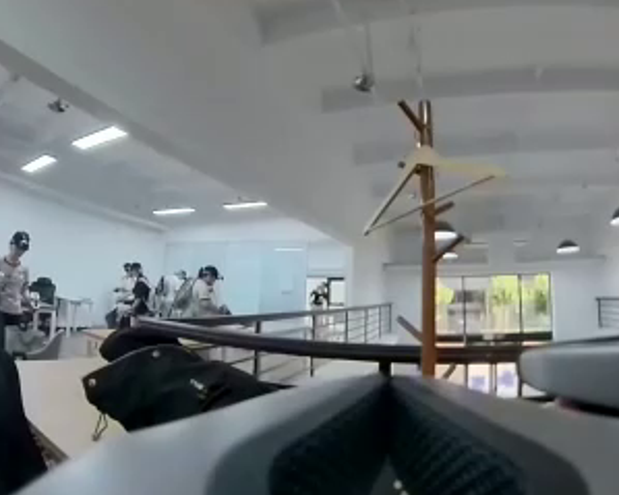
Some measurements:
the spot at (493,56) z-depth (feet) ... 9.3
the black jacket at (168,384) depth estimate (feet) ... 1.5
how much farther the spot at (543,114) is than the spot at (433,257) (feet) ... 9.5
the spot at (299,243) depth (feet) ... 21.7
